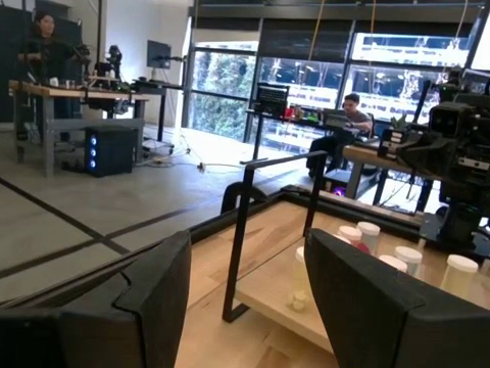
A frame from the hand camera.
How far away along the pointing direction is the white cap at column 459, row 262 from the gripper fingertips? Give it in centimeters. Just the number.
20.6
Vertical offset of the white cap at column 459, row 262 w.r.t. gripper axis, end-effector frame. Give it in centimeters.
13.9 down
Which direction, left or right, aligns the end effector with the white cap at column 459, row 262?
right
